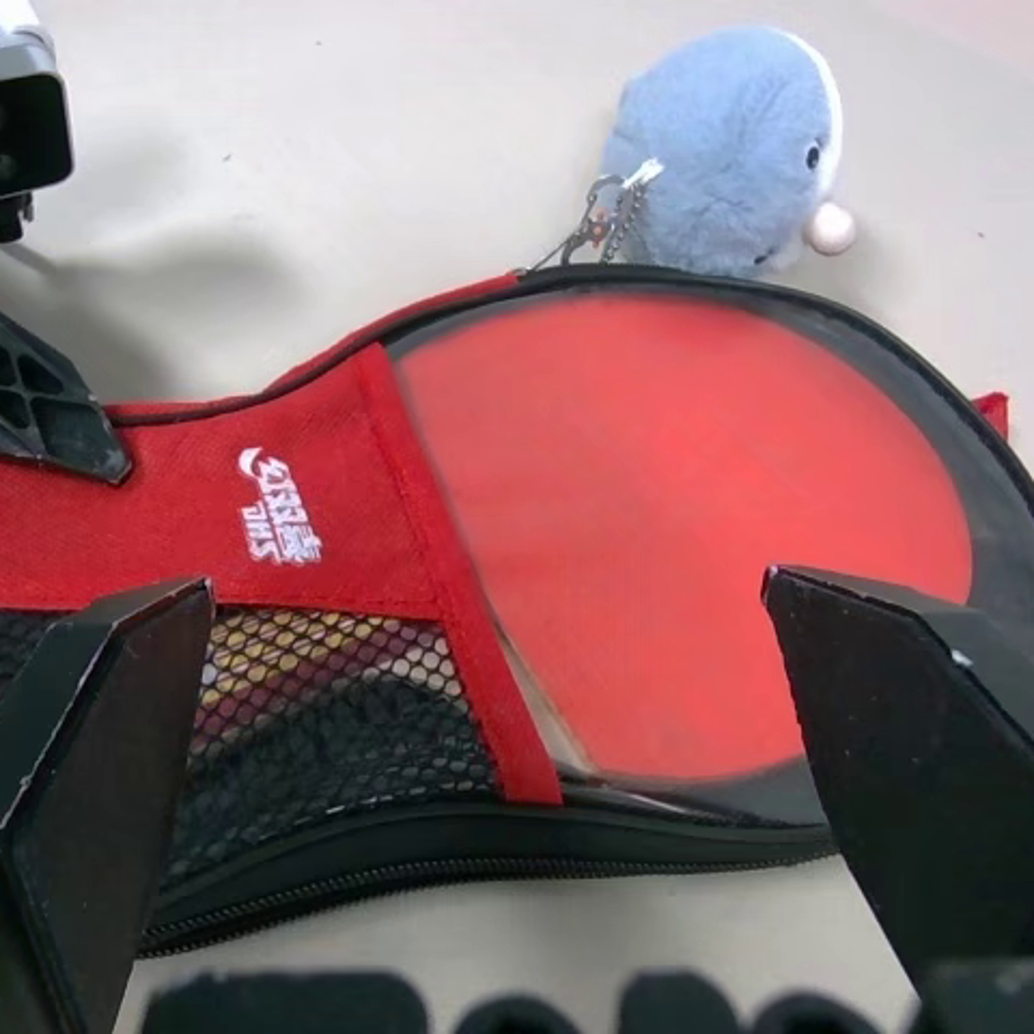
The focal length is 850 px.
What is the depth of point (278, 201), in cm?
27.1
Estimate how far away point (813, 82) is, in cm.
22.4
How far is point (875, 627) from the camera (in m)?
0.078
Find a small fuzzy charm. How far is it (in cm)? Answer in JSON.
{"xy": [733, 123], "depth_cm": 23.2}
